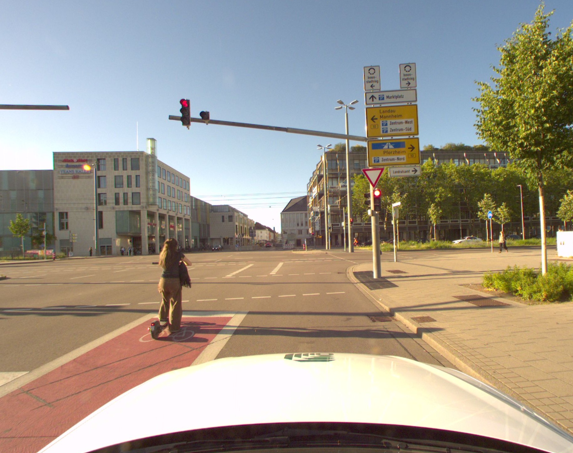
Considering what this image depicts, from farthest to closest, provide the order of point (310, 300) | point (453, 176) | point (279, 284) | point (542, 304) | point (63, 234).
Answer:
point (63, 234), point (453, 176), point (279, 284), point (310, 300), point (542, 304)

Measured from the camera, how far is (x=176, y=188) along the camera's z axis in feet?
265

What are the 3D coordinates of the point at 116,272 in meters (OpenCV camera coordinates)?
(-9.08, 2.47, 16.83)

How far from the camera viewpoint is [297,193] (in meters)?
34.8

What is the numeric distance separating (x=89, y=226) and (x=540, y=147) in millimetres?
72431

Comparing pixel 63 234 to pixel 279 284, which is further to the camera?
pixel 63 234

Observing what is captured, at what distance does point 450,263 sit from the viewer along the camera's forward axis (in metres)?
15.0

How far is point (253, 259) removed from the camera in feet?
79.8

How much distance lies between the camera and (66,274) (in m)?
16.8

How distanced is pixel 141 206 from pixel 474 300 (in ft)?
217

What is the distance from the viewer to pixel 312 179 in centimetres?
7737

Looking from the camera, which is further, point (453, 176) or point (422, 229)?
point (422, 229)

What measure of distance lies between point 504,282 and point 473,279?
2064 mm

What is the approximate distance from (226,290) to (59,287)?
630cm

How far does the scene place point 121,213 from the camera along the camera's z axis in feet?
210

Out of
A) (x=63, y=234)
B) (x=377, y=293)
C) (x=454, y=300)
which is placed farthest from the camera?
(x=63, y=234)

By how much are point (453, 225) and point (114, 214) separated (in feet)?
237

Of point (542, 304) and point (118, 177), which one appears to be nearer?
point (542, 304)

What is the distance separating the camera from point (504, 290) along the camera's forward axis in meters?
6.79

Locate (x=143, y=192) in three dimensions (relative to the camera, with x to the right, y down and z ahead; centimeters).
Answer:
(-2887, -683, 6410)

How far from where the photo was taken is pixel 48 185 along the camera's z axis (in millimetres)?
64005

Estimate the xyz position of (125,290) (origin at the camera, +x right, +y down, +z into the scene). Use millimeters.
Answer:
(-5031, 2018, 9810)

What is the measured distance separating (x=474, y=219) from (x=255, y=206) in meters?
48.9
